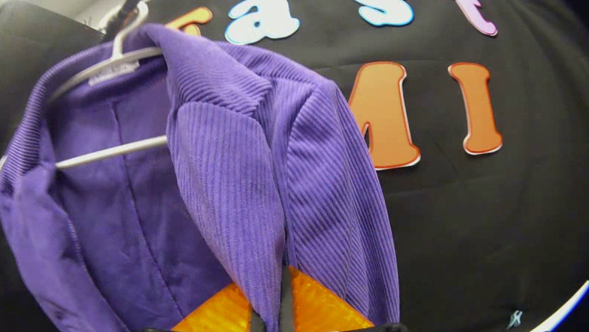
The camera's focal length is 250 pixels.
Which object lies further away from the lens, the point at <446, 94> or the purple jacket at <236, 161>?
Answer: The point at <446, 94>.
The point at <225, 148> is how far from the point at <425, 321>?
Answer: About 0.905 m.
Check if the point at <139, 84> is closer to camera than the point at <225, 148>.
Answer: Nope.
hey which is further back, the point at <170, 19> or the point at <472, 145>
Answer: The point at <170, 19>.
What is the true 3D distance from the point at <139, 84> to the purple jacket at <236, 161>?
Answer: About 0.151 m.
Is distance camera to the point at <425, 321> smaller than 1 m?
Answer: Yep.
